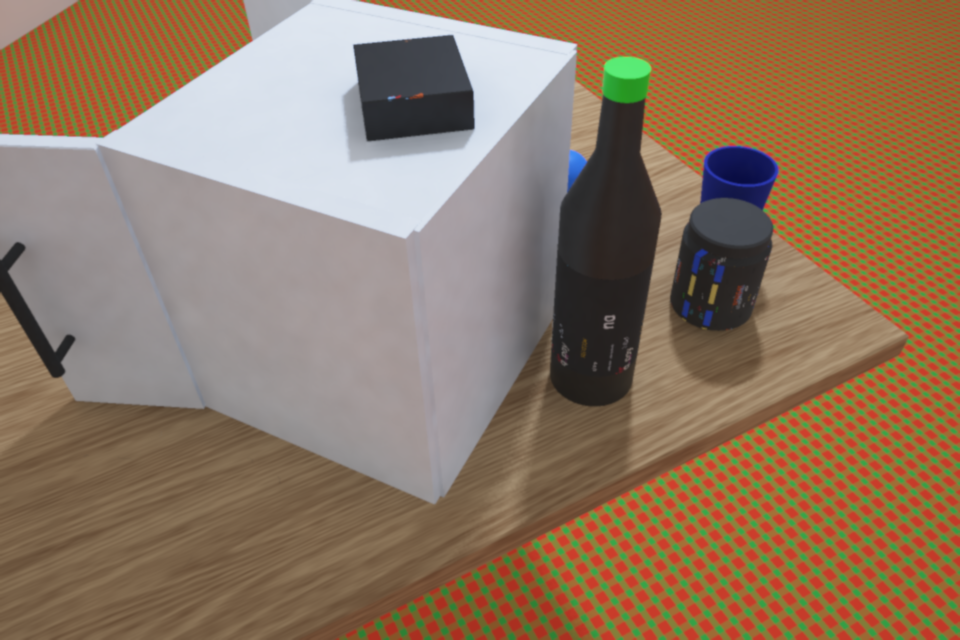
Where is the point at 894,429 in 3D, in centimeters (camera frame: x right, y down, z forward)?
(88.8, 23.5, 168.7)

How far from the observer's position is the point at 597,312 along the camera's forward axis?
61.7cm

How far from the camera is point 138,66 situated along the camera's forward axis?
295.1 centimetres

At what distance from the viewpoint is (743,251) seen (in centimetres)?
68.8

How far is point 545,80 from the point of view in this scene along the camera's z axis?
1.856 ft

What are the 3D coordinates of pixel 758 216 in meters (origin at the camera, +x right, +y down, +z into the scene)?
(0.252, -0.094, 0.714)

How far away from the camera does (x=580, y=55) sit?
2943 millimetres

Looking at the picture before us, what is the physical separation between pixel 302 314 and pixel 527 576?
1.065 metres

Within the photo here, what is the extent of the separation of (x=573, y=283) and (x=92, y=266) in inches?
14.28

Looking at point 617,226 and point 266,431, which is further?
point 266,431

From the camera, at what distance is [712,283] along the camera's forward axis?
2.345ft

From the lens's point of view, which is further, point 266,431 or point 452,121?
point 266,431

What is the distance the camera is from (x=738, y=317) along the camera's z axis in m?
0.744

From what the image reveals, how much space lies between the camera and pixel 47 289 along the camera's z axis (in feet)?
2.004

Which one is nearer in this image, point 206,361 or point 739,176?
point 206,361

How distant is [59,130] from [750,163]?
2.538m

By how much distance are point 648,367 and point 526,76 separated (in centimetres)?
29.7
